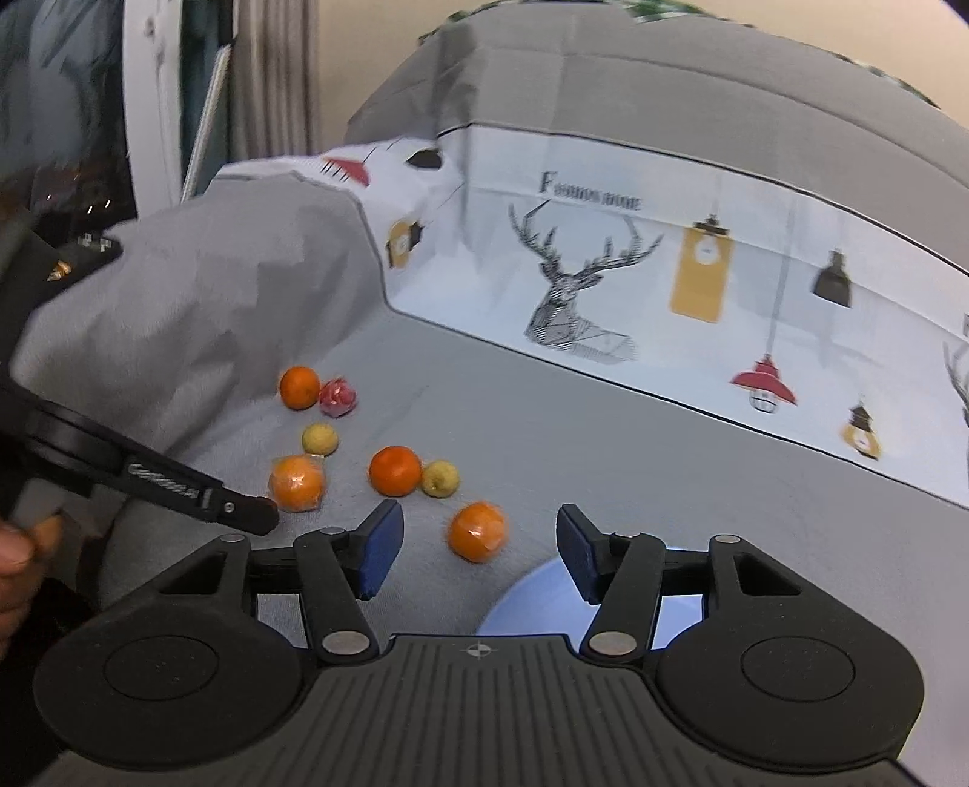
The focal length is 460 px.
The wrapped orange width? 3.9 cm
What's the distance from my viewpoint to the wrapped orange? 26.5 cm
